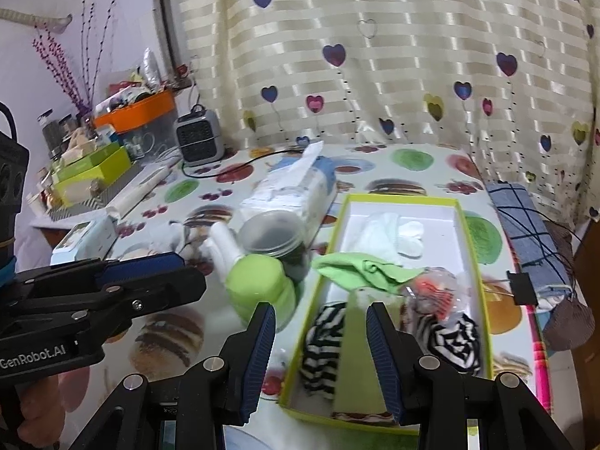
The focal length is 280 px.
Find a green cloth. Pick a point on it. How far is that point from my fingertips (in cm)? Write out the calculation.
Where the fingertips would meet: pixel (320, 317), depth ~ 12.9 cm
Green cloth: pixel (365, 269), depth ~ 23.1 cm
Ahead = object depth - fingertip depth = 23.1 - 12.9 = 10.2 cm
Right of the fingertips ~ 3.8 cm
Down from the fingertips ~ -1.2 cm
Distance = sqrt(ahead**2 + right**2 + down**2) = sqrt(10.2**2 + 3.8**2 + (-1.2)**2) = 11.0 cm
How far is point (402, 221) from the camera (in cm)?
28.9
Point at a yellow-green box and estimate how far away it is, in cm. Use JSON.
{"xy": [475, 274], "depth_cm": 24.0}
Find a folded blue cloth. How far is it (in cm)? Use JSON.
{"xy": [522, 226], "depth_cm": 55.7}
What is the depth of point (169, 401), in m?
0.06
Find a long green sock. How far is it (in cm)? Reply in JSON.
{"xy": [358, 366], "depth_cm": 18.1}
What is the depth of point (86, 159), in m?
0.56
